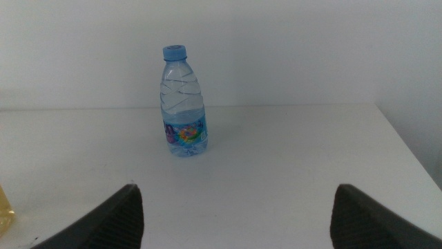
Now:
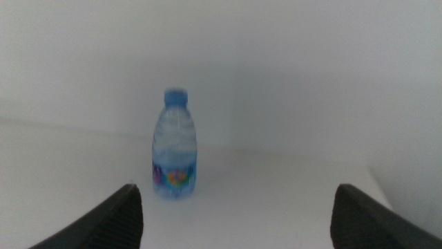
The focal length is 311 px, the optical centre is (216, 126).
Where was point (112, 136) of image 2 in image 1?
[123, 109]
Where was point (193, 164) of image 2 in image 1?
[202, 119]
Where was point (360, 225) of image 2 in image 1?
on the gripper
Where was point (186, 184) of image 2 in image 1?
[199, 138]
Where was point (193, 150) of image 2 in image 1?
[200, 104]
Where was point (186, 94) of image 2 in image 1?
[183, 49]
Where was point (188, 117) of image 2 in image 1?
[190, 72]
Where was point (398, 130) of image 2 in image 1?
[403, 61]
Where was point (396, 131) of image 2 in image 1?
[402, 62]
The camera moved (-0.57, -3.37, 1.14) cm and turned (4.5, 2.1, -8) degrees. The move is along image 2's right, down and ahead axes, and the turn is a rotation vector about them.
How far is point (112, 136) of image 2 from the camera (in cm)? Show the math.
Same point in image 1: (123, 109)
Lens distortion: small
Corrected for the turn = (123, 109) rotated by (-4.5, -2.1, 8) degrees = (112, 120)
Shift in y = 120 - 136 = -16 px
Pixels from centre = 120 - 126 = -6 px
Depth = (focal length * move down - pixels from centre * move ahead) / shift = (311 * (-3.37) - (-6) * 1.14) / (-16) = (-1048.07 - (-6.84)) / (-16) = -1041.23 / (-16) = 65.1 cm
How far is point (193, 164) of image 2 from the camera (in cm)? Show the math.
Same point in image 1: (202, 119)
Lens distortion: small
Corrected for the turn = (202, 119) rotated by (-4.5, -2.1, 8) degrees = (190, 141)
Shift in y = 141 - 164 = -23 px
Pixels from centre = 141 - 126 = 15 px
Depth = (focal length * move down - pixels from centre * move ahead) / shift = (311 * (-3.37) - 15 * 1.14) / (-23) = (-1048.07 - 17.1) / (-23) = -1065.17 / (-23) = 46.3 cm
